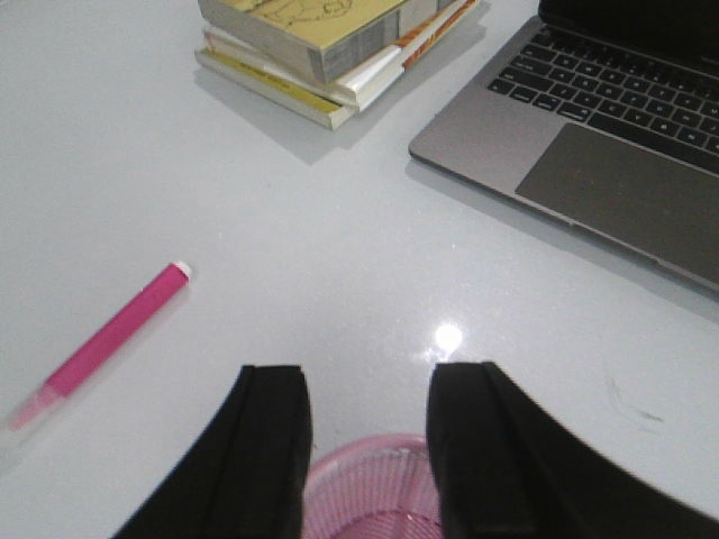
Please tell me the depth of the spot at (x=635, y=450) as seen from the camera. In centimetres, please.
27.6cm
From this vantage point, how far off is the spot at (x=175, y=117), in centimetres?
44.2cm
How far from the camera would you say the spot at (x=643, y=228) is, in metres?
0.346m
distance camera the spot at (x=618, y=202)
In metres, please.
0.359m
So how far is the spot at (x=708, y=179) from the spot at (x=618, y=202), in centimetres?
6.6cm
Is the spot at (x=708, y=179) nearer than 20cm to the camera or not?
nope
